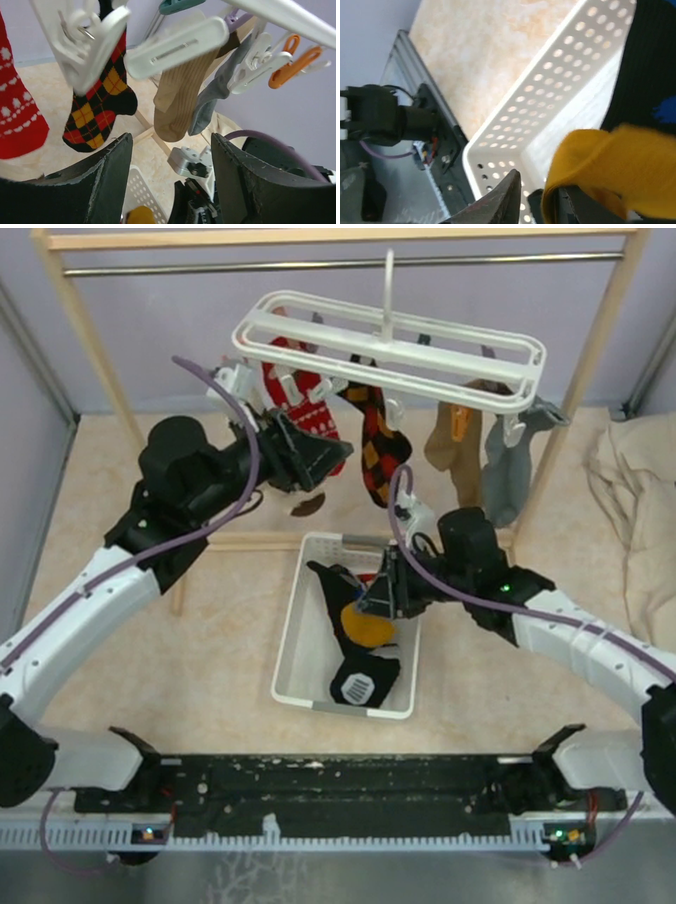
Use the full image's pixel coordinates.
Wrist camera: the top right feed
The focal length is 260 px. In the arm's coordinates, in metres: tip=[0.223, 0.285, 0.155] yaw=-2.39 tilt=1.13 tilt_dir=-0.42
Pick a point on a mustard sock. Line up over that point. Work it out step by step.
Mustard sock: pixel (653, 172)
Spot straight below the gripper: (631, 171)
Error right in the image ≈ 0.057 m
Error up in the image ≈ 0.001 m
Image right, in the arm's axes = (cos(yaw), sin(yaw)) = (cos(-2.39), sin(-2.39)) = (-0.731, -0.683)
Image up, in the arm's axes = (-sin(yaw), cos(yaw)) = (0.683, -0.731)
Move = error right × image right + error up × image up = 0.057 × (-0.731, -0.683) + 0.001 × (0.683, -0.731) = (-0.041, -0.040) m
New position = tip + move = (0.223, 0.285) + (-0.041, -0.040) = (0.182, 0.245) m
Distance to move = √((-0.041)² + (-0.040)²) = 0.057 m
Lined up to begin with (within 0.02 m)? 0.057 ≥ 0.02, so no
